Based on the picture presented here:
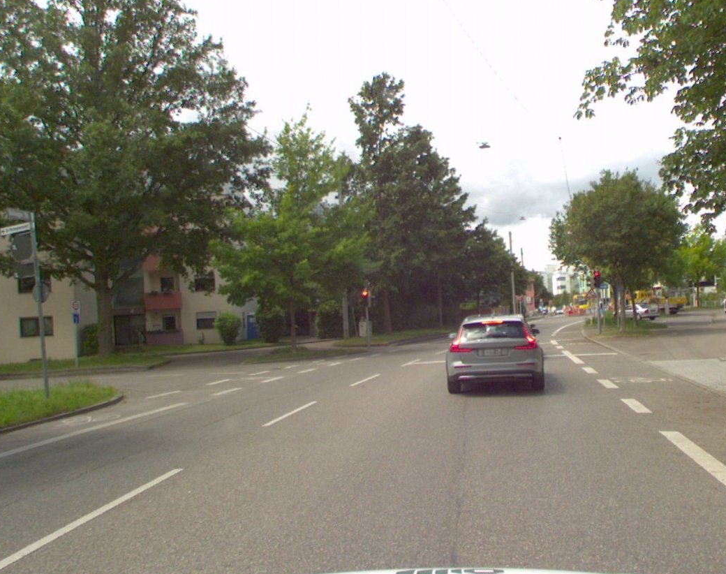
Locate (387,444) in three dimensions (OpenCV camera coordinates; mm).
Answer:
(341, 1857, 8043)

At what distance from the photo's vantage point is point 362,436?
881 centimetres

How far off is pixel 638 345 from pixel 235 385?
14.4 m

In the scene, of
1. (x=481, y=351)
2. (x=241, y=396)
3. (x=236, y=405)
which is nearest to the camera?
(x=481, y=351)

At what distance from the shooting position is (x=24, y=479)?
7.82 m

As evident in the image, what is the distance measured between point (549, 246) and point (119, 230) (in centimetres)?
2939

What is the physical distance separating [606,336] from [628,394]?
19.9 metres

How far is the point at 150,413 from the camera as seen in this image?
13.9 m

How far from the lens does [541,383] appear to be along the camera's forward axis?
41.2ft

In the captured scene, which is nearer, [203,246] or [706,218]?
[706,218]

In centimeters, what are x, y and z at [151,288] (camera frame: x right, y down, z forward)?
(-1486, 22, 5086)

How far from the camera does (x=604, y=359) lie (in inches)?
739

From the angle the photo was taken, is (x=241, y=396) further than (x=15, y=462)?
Yes

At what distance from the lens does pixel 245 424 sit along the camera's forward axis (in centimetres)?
1090

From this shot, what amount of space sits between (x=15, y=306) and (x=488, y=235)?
34901 millimetres

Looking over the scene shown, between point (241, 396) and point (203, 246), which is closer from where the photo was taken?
point (241, 396)

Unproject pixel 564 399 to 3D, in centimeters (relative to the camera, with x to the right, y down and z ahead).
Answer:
(350, 190, 1125)

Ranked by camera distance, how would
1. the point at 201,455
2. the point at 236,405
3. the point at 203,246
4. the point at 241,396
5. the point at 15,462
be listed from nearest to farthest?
1. the point at 201,455
2. the point at 15,462
3. the point at 236,405
4. the point at 241,396
5. the point at 203,246

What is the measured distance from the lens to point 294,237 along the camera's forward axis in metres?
30.8

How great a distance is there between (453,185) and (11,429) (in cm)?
4734

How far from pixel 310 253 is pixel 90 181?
993cm

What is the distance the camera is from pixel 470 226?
56.4 m

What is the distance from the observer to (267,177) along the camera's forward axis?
37.0m
